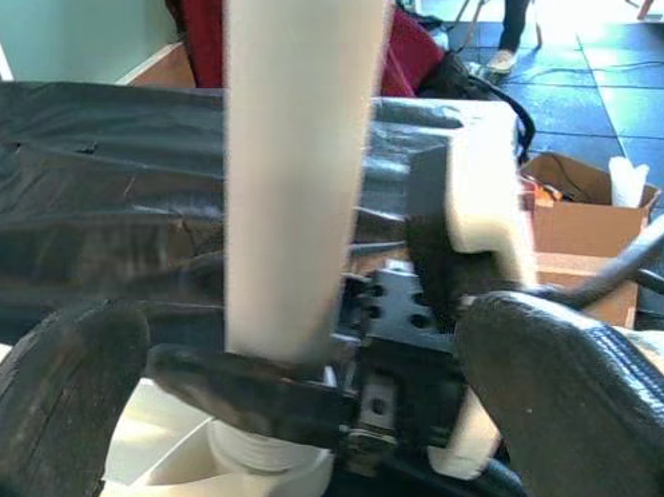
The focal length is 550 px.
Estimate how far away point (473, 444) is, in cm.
16.6
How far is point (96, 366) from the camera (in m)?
0.08
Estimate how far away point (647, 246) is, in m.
0.15
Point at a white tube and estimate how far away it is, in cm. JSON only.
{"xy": [309, 18], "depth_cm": 14.1}
